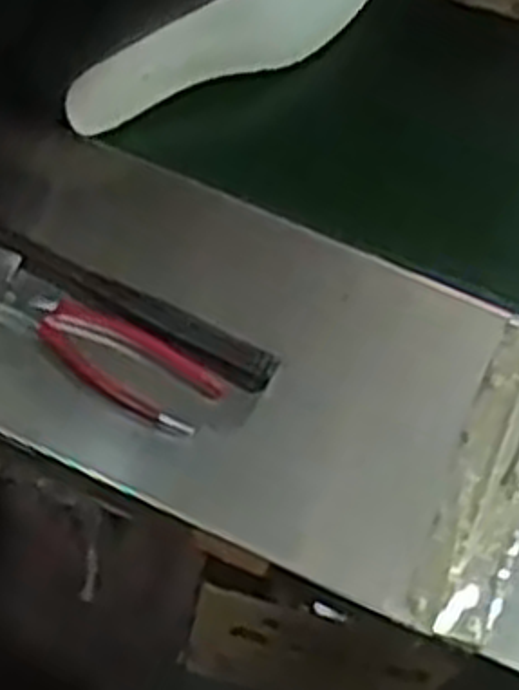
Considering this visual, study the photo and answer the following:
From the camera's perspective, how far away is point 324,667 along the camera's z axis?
1351mm

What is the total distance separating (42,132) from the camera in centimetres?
86.7

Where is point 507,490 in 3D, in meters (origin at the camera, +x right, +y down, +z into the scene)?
(0.151, 0.089, 0.805)

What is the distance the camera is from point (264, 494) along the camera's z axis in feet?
2.563

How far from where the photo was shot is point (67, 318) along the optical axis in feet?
2.662

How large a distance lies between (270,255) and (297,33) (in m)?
0.199

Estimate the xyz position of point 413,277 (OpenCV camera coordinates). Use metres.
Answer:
(0.102, -0.046, 0.867)

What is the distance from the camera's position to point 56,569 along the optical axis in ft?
4.876

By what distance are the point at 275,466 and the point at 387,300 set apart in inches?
5.59

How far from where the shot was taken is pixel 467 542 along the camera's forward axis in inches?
31.13

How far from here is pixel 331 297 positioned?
83.7 cm

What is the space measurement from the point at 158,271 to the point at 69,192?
3.43 inches

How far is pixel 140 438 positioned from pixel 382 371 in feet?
0.529

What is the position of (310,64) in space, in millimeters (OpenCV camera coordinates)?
(38, -216, 977)

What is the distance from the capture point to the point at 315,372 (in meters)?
0.814

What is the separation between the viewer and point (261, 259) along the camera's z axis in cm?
84.8
